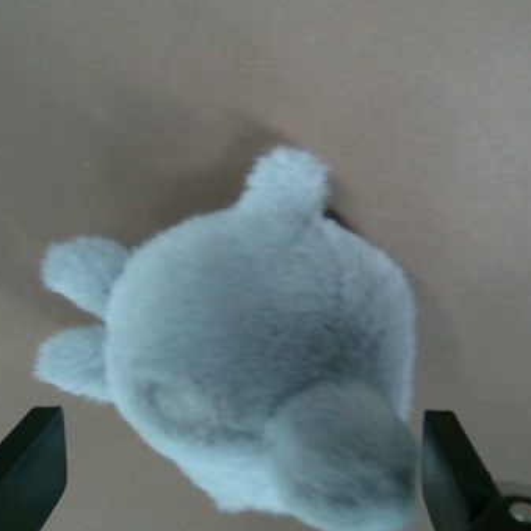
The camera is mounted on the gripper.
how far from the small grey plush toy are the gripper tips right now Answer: 0.033 metres
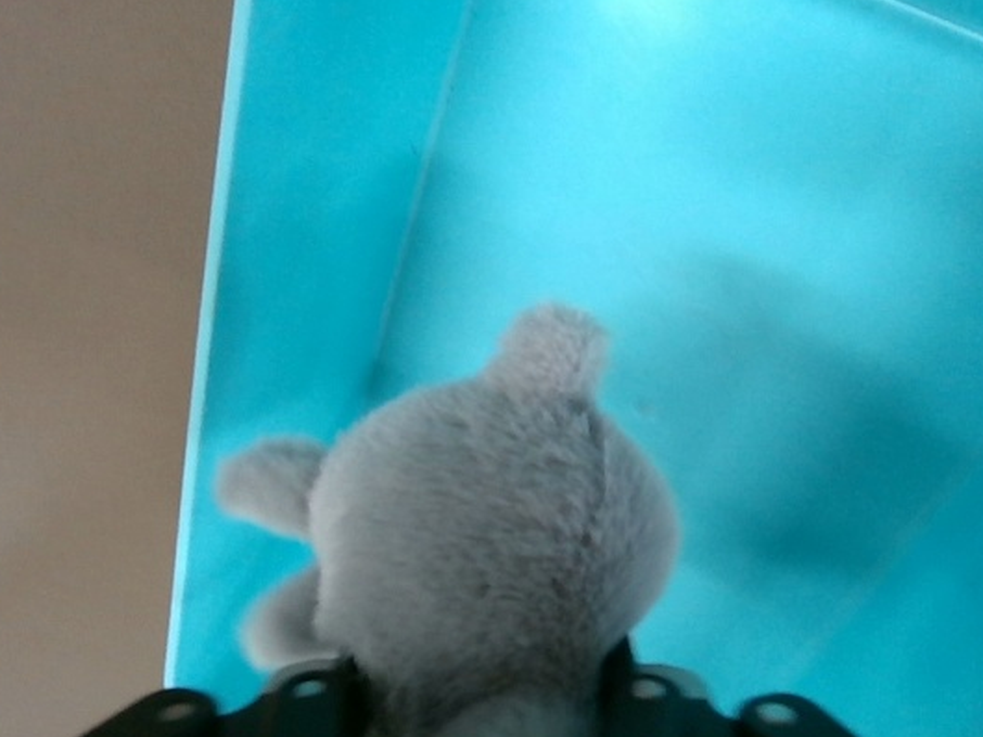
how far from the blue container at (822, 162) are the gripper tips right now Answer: 0.172 metres
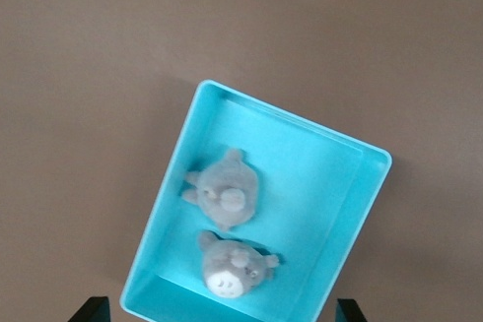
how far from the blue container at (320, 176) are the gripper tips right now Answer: 0.410 metres
